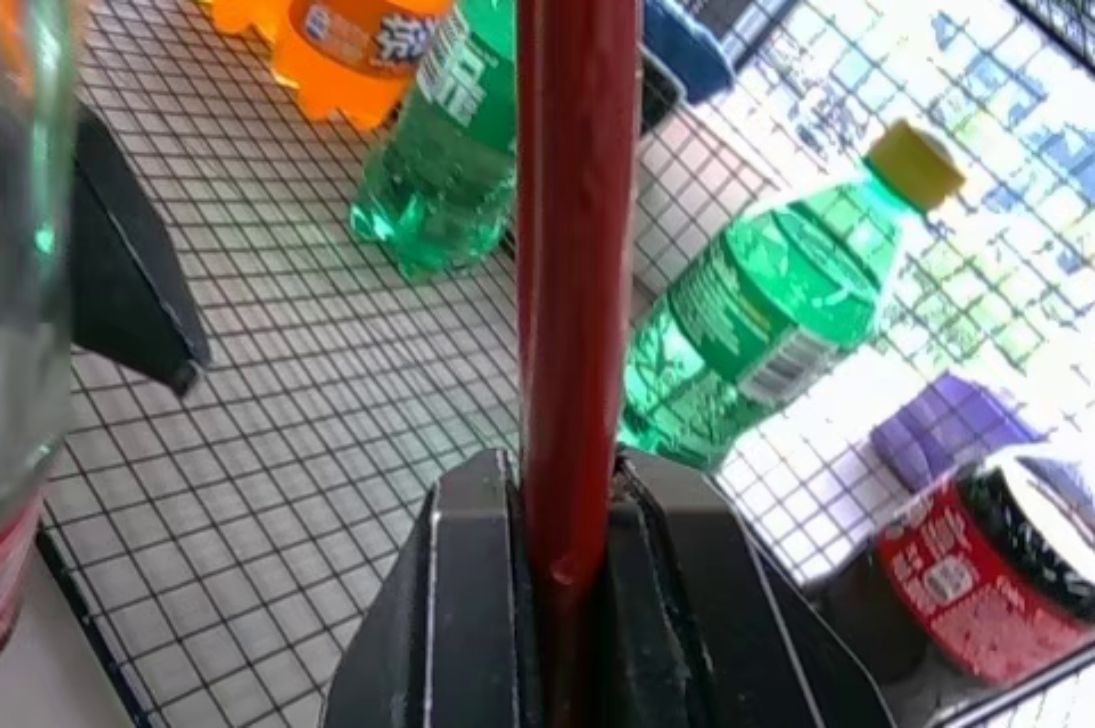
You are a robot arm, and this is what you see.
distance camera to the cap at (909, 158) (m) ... 0.277
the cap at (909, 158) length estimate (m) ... 0.028
